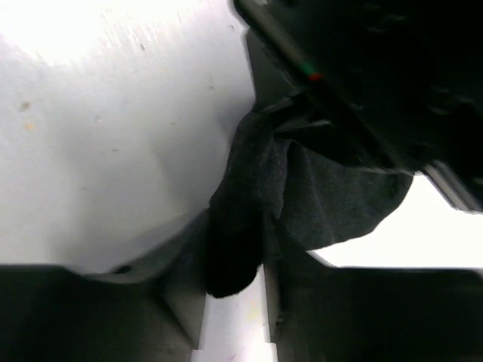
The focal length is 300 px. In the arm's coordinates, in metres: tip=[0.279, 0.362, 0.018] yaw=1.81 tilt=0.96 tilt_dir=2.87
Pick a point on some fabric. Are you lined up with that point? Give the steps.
Fabric: at (327, 203)
Where the gripper would land if it went straight down: (237, 216)
Offset right in the picture ≈ 0.067 m
Offset up in the picture ≈ 0.000 m
Picture right, in the arm's axes = (cos(yaw), sin(yaw)) = (cos(1.81), sin(1.81)) = (-0.237, 0.972)
Picture up, in the arm's axes = (-sin(yaw), cos(yaw)) = (-0.972, -0.237)
Move = offset right × picture right + offset up × picture up = 0.067 × (-0.237, 0.972) + 0.000 × (-0.972, -0.237) = (-0.016, 0.065) m
Target = tip + move = (0.279, 0.362) + (-0.016, 0.065) = (0.263, 0.427) m
Distance to move = √((-0.016)² + 0.065²) = 0.067 m
Lined up (within 0.02 m)? 0.067 ≥ 0.02, so no
